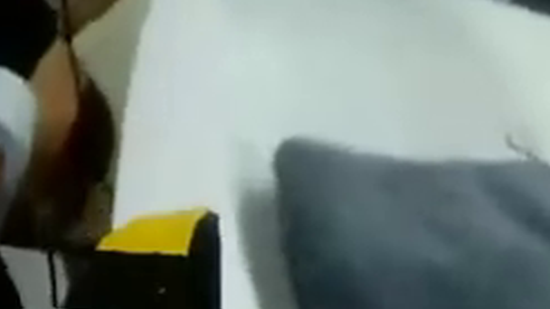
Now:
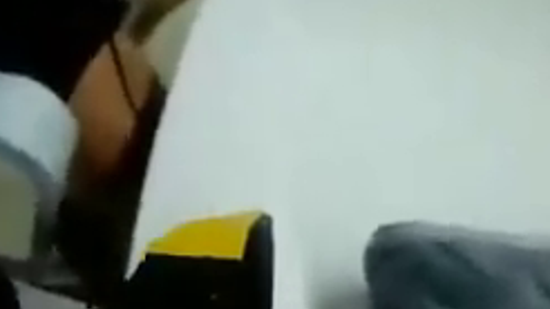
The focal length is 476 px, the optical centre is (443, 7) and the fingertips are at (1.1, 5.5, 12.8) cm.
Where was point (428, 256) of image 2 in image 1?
[322, 160]
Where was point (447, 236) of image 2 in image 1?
[341, 147]
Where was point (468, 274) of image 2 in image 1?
[359, 179]
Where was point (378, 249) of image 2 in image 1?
[286, 153]
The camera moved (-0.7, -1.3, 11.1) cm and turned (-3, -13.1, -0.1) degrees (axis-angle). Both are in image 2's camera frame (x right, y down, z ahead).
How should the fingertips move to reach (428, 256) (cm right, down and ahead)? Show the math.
Match in image 1: (322, 160)
Lens distortion: too large to triangulate
Depth ≈ 13.3 cm
Right of the camera ≈ -0.5 cm
Down from the camera ≈ 7.7 cm
From the fingertips = (right, down, depth) − fingertips = (-0.5, 7.7, 13.3) − (1.1, 5.5, 12.8) = (-1.6, 2.2, 0.5) cm
Between the fingers? no
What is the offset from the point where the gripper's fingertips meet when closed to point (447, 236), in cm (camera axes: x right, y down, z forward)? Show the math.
Match in image 1: (341, 147)
Lens distortion: too large to triangulate
Depth ≈ 14.2 cm
Right of the camera ≈ 0.1 cm
Down from the camera ≈ 7.4 cm
From the fingertips = (right, down, depth) − fingertips = (0.1, 7.4, 14.2) − (1.1, 5.5, 12.8) = (-1.0, 1.9, 1.4) cm
Between the fingers? no
